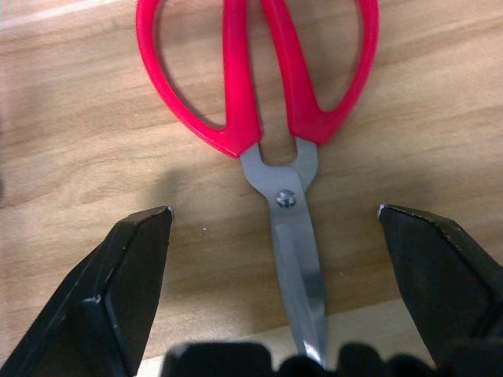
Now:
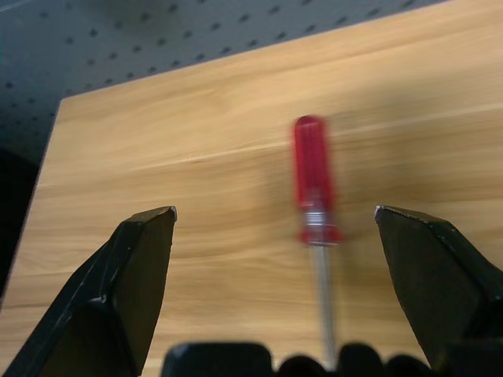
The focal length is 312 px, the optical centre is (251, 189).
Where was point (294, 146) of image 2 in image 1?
out of view
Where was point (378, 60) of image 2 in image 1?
out of view
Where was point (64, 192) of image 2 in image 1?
out of view
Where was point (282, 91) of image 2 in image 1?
out of view
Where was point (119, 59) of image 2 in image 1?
out of view
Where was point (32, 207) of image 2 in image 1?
out of view
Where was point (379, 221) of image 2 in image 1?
on the gripper
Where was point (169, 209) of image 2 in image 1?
on the gripper
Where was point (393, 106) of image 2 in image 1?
out of view
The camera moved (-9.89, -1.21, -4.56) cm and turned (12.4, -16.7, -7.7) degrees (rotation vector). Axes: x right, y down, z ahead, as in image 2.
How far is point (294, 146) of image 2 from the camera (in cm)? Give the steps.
Same point in image 1: out of view, so can't triangulate
Depth by eye ~ 20.8 cm
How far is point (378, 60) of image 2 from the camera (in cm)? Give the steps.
Same point in image 1: out of view, so can't triangulate
Depth by eye ~ 21.4 cm
